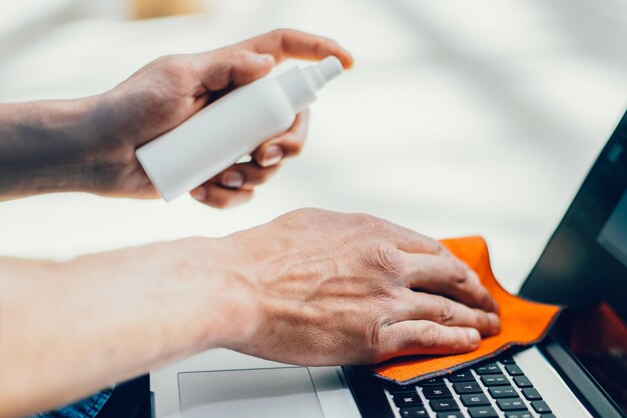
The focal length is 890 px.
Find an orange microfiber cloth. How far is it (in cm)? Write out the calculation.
Location: (513, 323)
Edges: (397, 381), (517, 297)
Apparent span = sqrt((517 - 397)^2 + (381 - 297)^2) = 146 px
Physical span: about 9.0 cm
Distance from the camera = focal length * physical span / apparent span = 890 * 9.0 / 146 = 54.9 cm
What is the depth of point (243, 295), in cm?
45.9
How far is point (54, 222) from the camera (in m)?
0.71
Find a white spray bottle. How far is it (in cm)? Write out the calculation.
Location: (231, 128)
Edges: (149, 176), (340, 62)
Apparent span = sqrt((340 - 149)^2 + (176 - 62)^2) = 222 px
Physical span: about 12.7 cm
Distance from the camera = focal length * physical span / apparent span = 890 * 12.7 / 222 = 50.9 cm
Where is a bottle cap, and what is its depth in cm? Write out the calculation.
Location: (324, 72)
Edges: (308, 80), (341, 62)
Apparent span = sqrt((341 - 308)^2 + (80 - 62)^2) = 38 px
Physical span: about 2.1 cm
Distance from the camera = focal length * physical span / apparent span = 890 * 2.1 / 38 = 49.2 cm
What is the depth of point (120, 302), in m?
0.41
